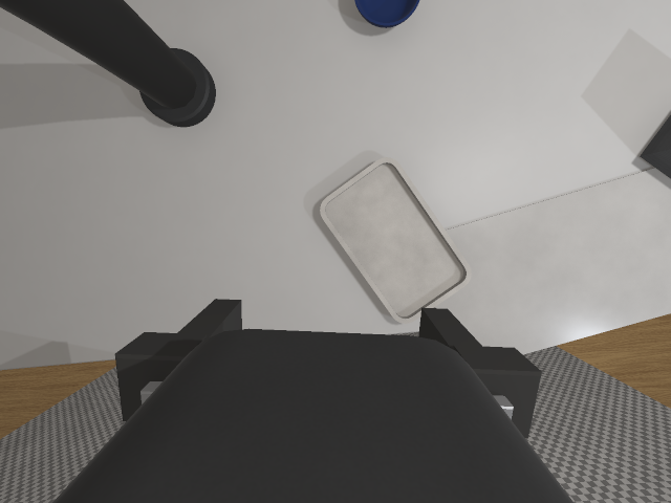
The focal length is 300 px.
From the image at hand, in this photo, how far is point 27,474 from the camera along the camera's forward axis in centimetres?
62.6

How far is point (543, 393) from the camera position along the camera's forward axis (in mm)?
728

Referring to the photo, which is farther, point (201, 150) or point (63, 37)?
point (201, 150)

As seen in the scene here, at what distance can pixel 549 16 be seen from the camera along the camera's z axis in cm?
38.4

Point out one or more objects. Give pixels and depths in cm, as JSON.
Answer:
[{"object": "tray", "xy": [395, 240], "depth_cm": 40.4}]

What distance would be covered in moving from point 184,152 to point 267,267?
0.192 m

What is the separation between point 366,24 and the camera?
0.387m

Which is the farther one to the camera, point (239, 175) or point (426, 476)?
point (239, 175)

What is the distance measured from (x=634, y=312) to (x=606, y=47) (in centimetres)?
35.6

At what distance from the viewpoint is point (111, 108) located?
1.309 ft

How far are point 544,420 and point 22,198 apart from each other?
3.291 ft

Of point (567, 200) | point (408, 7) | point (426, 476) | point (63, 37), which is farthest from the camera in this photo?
point (567, 200)

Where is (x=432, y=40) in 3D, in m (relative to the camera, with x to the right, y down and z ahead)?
(0.126, -0.275, 0.388)

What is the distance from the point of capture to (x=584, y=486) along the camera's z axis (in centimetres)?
47.8

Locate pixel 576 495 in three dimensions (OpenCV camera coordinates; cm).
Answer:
(37.6, 38.1, 46.6)

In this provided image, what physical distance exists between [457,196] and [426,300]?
0.485 ft

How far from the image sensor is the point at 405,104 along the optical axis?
1.296ft

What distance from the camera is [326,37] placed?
0.389 m
